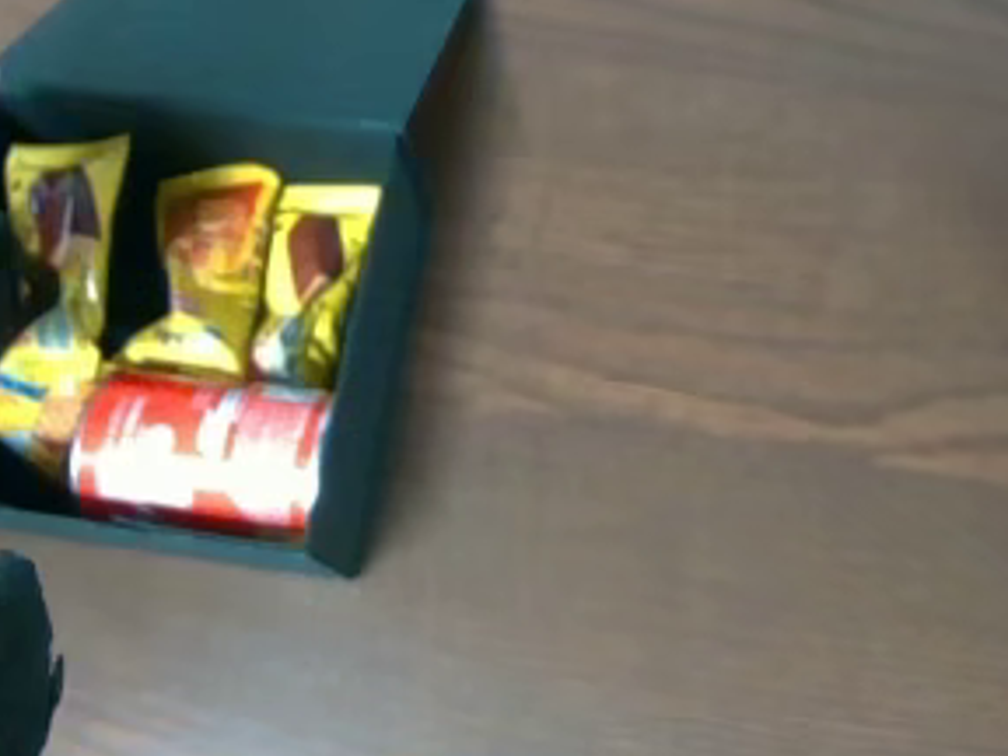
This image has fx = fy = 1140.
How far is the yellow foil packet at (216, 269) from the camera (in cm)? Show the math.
True size ≈ 4.6 cm
Opposite edges: (161, 258), (260, 279)
Size in pixels = √((260 − 161)² + (279 − 258)²) = 101 px
Distance = focal length × true size / size in pixels = 1140 × 4.6 / 101 = 51.9 cm
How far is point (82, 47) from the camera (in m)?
0.539
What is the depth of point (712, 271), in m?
0.548
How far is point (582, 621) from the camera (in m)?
0.483
